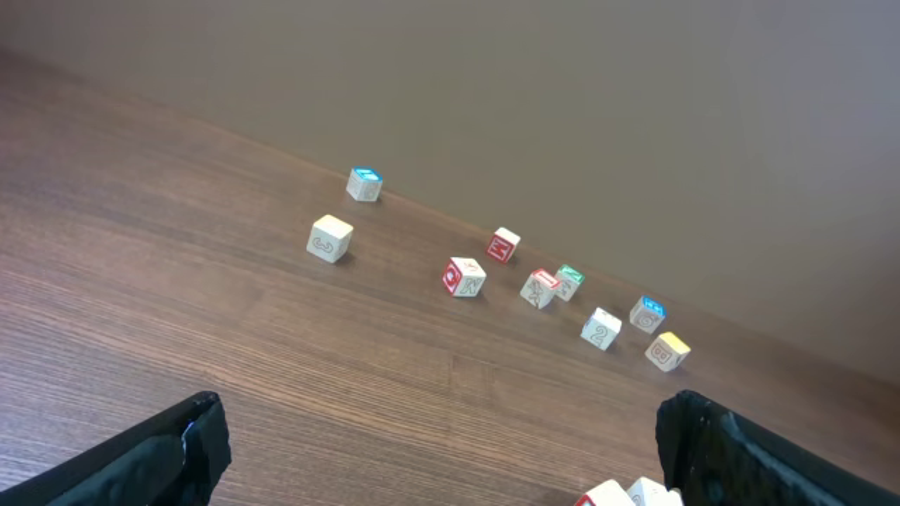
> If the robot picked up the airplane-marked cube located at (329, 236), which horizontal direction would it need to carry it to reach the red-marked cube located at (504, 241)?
Right
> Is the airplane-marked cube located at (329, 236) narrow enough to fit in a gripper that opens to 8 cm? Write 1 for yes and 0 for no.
1
